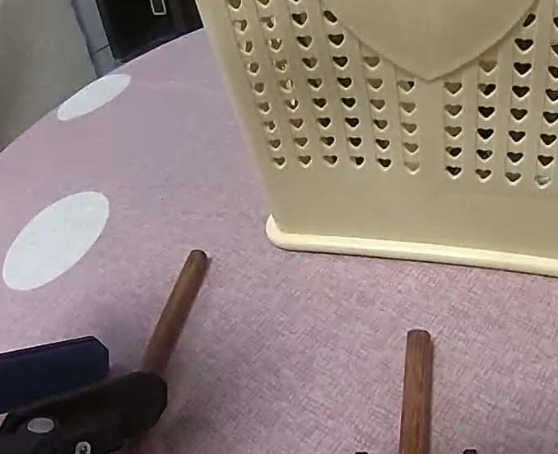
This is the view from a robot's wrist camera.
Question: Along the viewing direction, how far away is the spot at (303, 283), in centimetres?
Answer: The camera is 17.8 centimetres from the spot at (303, 283).

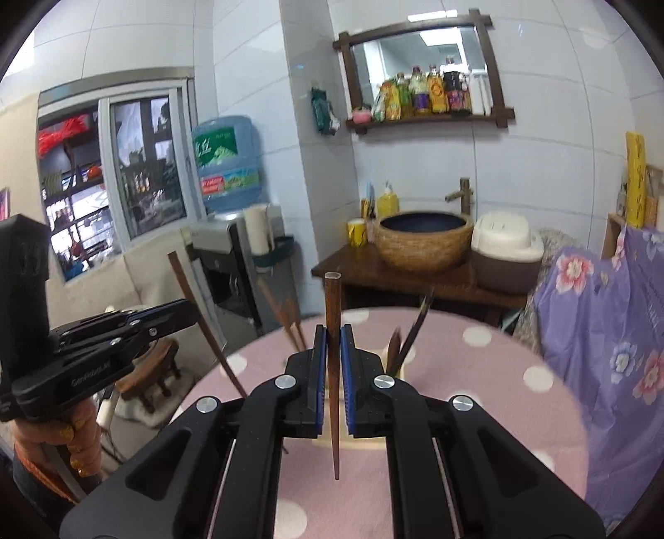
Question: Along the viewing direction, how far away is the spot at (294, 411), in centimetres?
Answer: The camera is 6.6 centimetres from the spot at (294, 411).

